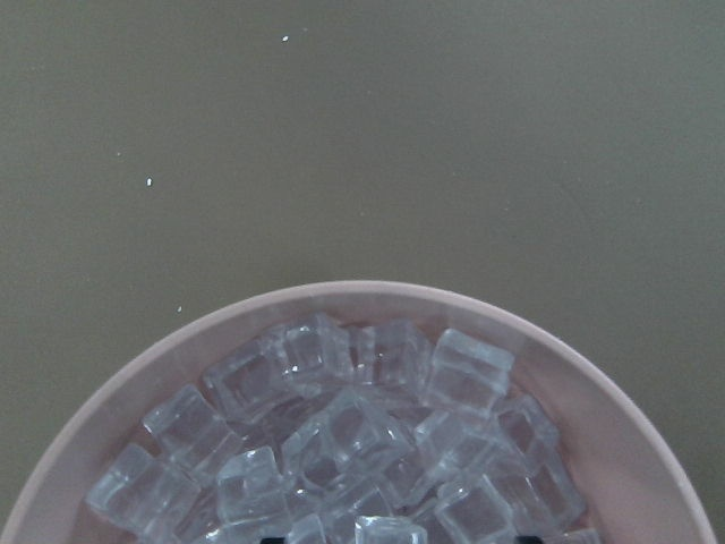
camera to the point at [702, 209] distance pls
About 0.251 metres.
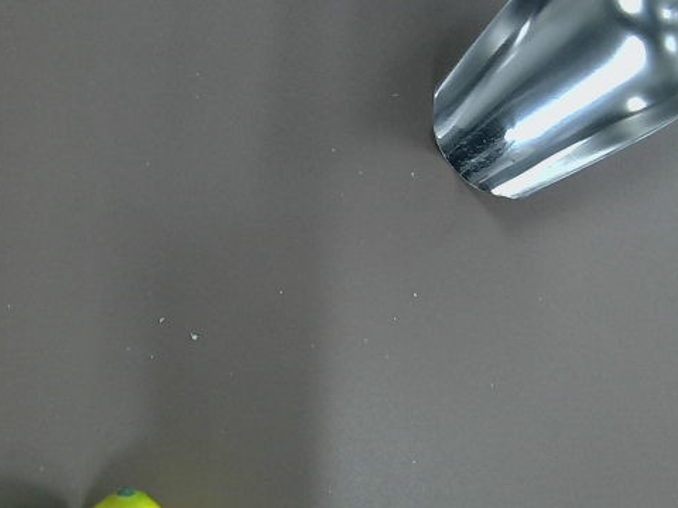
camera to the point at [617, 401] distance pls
About 0.337 metres.
